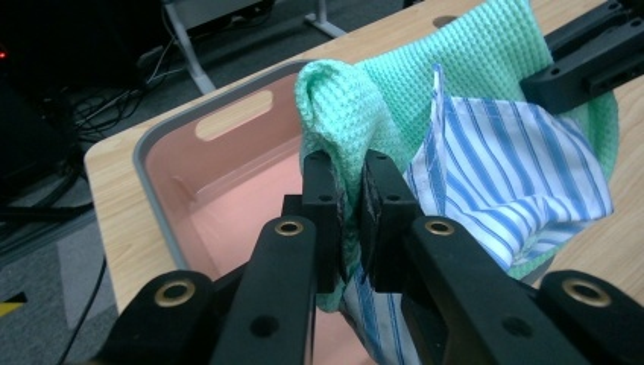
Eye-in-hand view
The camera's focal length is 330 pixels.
Which is the far one, the surface at [280, 40] or the surface at [415, 140]?

the surface at [280, 40]

Is the surface at [44, 272] in excess of 480 mm from the lens? Reply YES or NO.

YES

How much distance lies between the surface at [415, 140] and the surface at [61, 215], point to point, in millimeters?

approximately 1403 mm

Range to the surface at [497, 178], in millimeters?

approximately 133 mm

Camera distance of the surface at [600, 67], in millimeters?

approximately 123 mm

